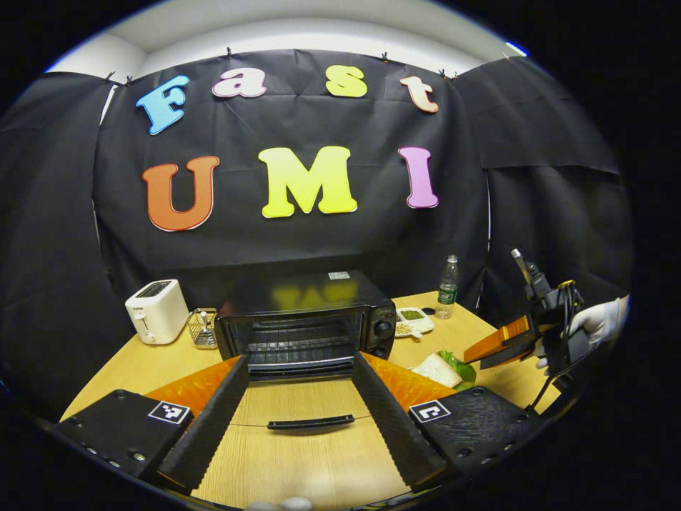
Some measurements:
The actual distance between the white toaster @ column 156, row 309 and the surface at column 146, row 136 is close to 729 mm.
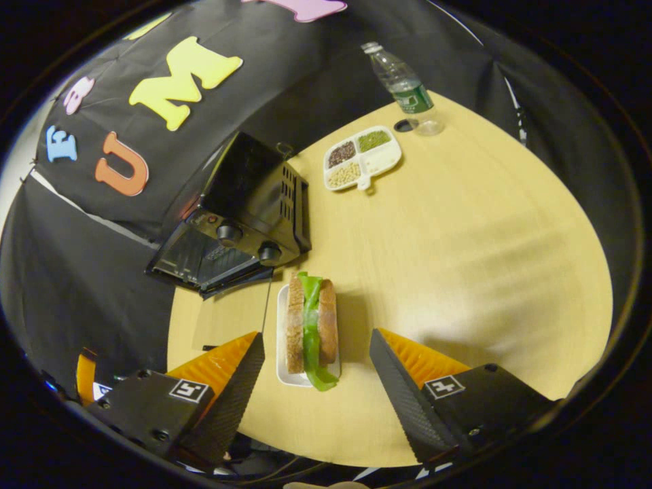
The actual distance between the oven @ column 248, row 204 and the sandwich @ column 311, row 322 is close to 203 mm.
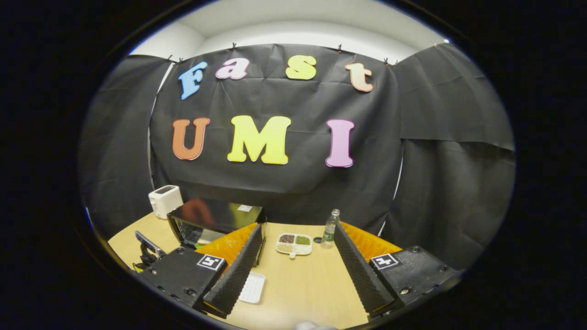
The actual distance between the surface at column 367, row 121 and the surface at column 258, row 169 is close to 695 mm.
